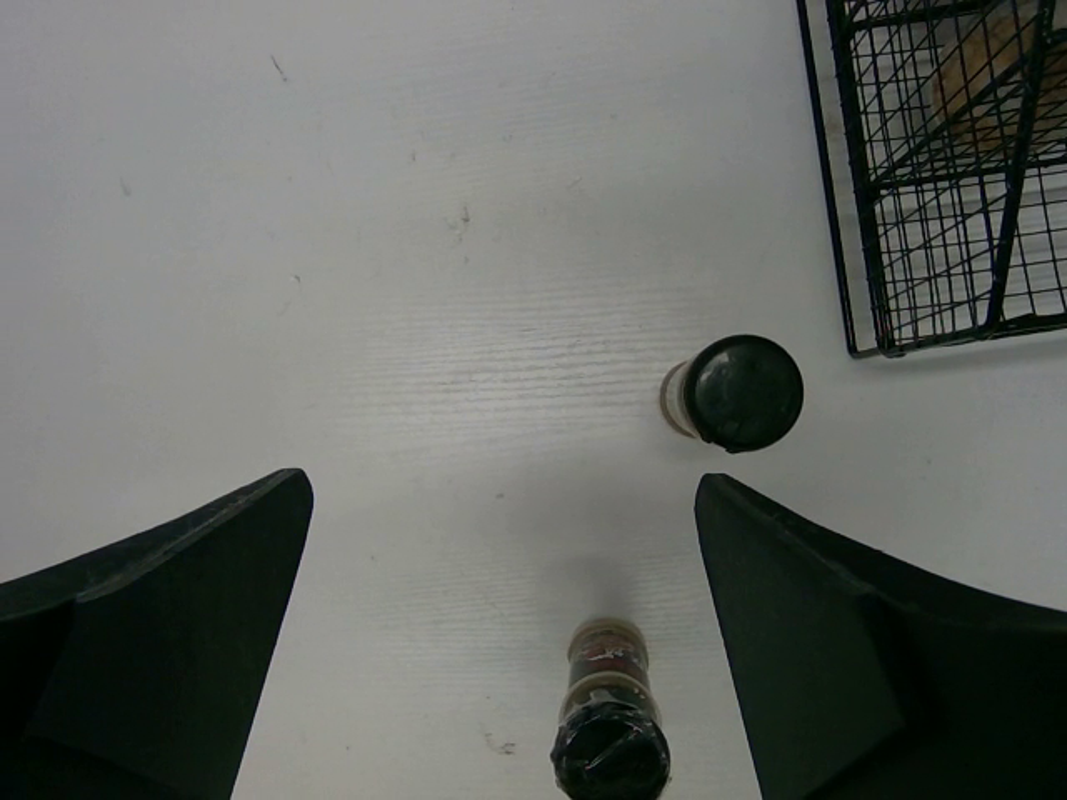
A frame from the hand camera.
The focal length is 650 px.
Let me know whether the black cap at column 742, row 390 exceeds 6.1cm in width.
Nope
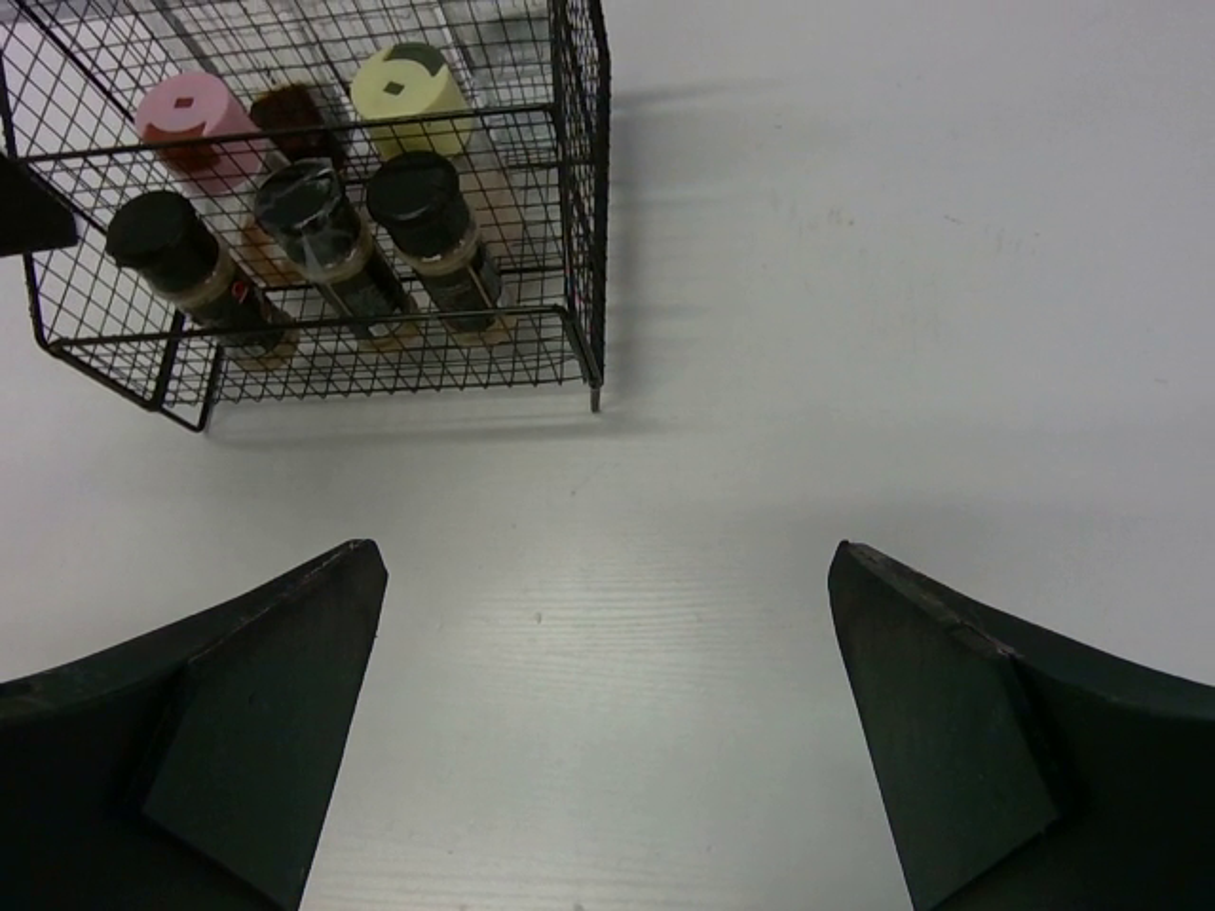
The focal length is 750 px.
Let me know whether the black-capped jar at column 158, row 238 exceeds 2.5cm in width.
Yep
